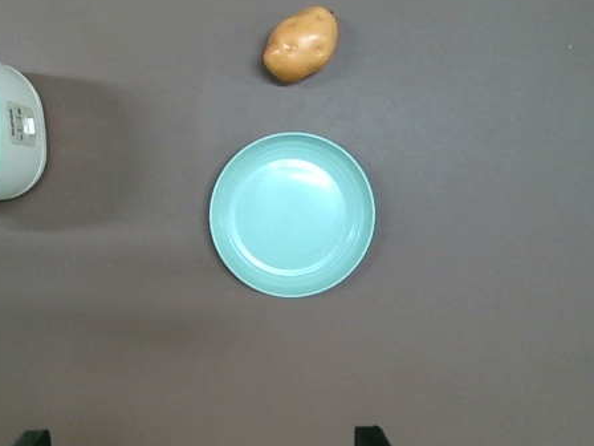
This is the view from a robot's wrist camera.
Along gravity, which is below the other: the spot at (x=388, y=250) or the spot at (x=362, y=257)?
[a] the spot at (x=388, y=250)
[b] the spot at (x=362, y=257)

a

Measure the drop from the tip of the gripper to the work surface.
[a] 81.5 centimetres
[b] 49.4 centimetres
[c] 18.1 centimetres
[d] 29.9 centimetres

b

